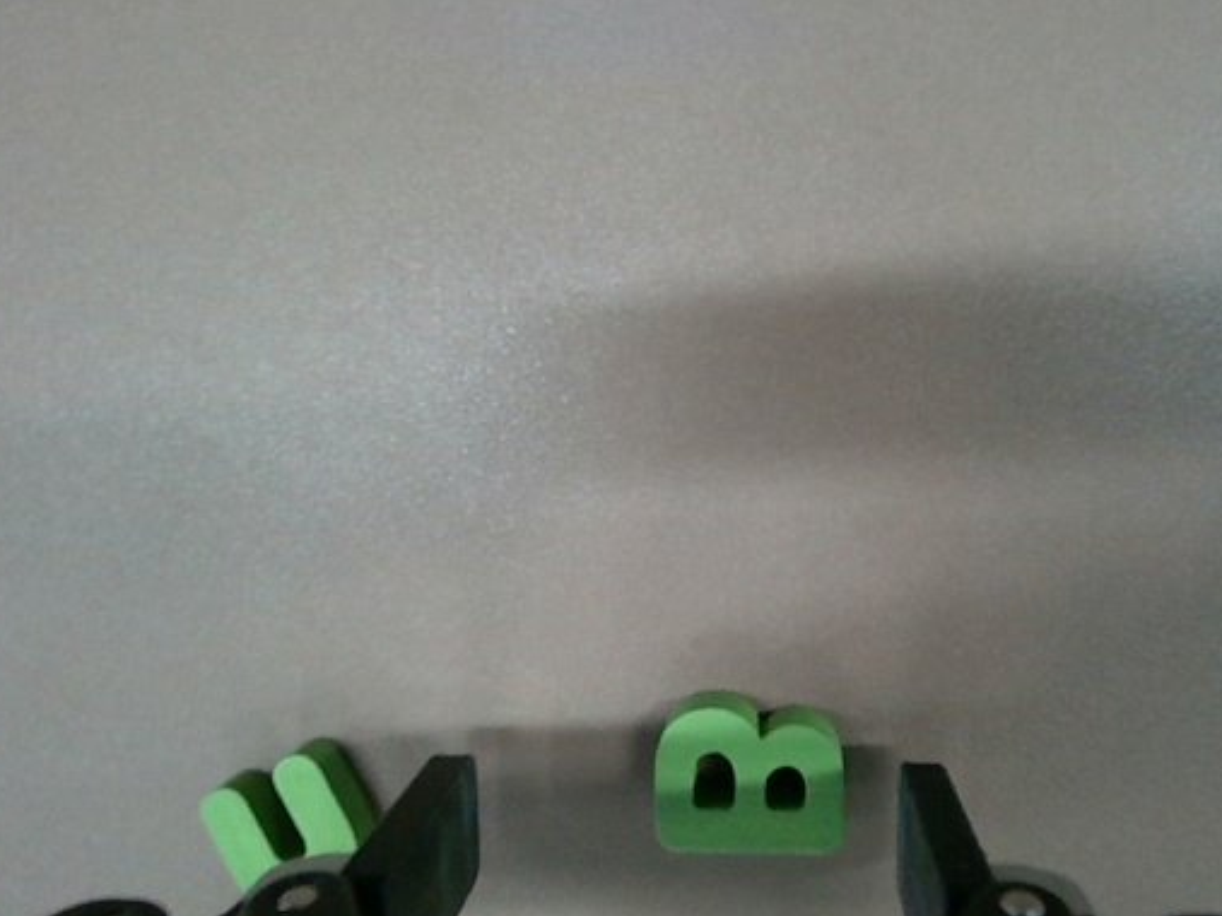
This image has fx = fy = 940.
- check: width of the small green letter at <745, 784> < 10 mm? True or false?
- False
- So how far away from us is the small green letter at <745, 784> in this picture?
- I'd estimate 154 mm.
